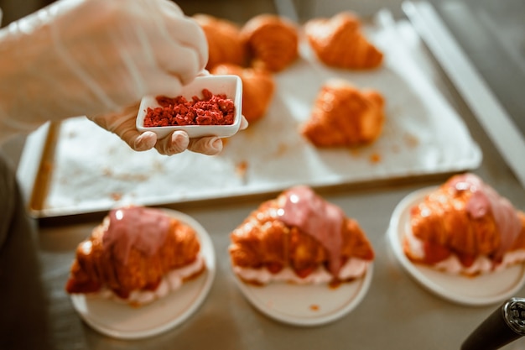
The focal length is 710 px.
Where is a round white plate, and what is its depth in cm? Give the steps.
Position in the image: (156, 310)
Opposite edges: (97, 330), (215, 263)
Span in pixels = √((215 − 97)² + (330 − 263)²) = 136 px
Real span ≈ 13.6 cm
Depth = focal length × real span / span in pixels = 710 × 13.6 / 136 = 71.0 cm
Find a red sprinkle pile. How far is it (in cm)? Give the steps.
Position in the image: (191, 111)
Opposite edges: (146, 114), (234, 107)
Span in pixels = √((234 − 146)² + (114 − 107)²) = 88 px
Real span ≈ 6.2 cm
Depth = focal length × real span / span in pixels = 710 × 6.2 / 88 = 50.0 cm
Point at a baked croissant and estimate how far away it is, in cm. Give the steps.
Position in the image: (299, 242)
Opposite edges: (231, 240), (370, 245)
Span in pixels = √((370 − 231)² + (245 − 240)²) = 139 px
Real span ≈ 14.2 cm
Depth = focal length × real span / span in pixels = 710 × 14.2 / 139 = 72.5 cm
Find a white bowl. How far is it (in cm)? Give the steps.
Position in the image: (196, 90)
Opposite edges: (136, 123), (241, 96)
Span in pixels = √((241 − 136)² + (123 − 96)²) = 108 px
Real span ≈ 7.8 cm
Depth = focal length × real span / span in pixels = 710 × 7.8 / 108 = 51.3 cm
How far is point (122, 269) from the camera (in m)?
0.686
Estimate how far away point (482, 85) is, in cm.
96.9
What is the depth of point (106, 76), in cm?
47.6
